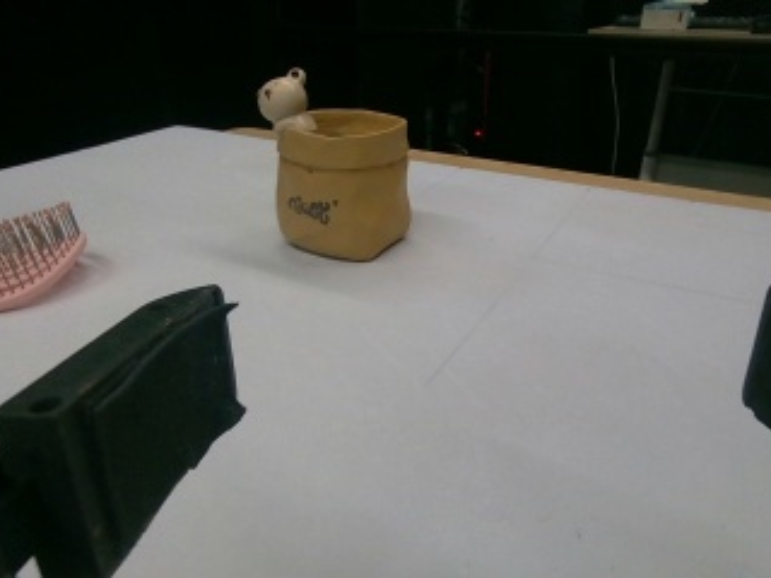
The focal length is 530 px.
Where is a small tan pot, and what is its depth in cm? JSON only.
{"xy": [343, 184], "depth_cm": 29.8}
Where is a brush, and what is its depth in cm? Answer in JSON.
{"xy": [1, 263], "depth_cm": 29.4}
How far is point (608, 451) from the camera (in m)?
0.190
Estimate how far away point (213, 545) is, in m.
0.158
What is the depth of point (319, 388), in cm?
22.1
